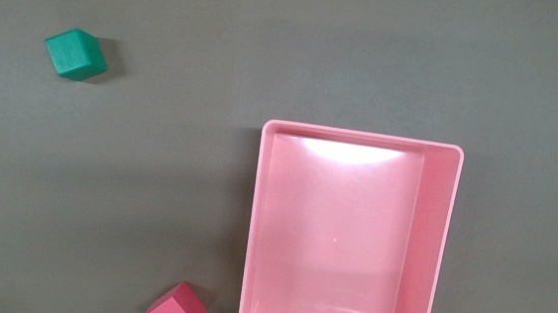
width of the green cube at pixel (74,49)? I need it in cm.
6.2

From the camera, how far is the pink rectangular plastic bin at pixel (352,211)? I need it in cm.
56.0

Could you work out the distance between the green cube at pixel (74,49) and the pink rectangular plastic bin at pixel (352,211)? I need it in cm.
43.5

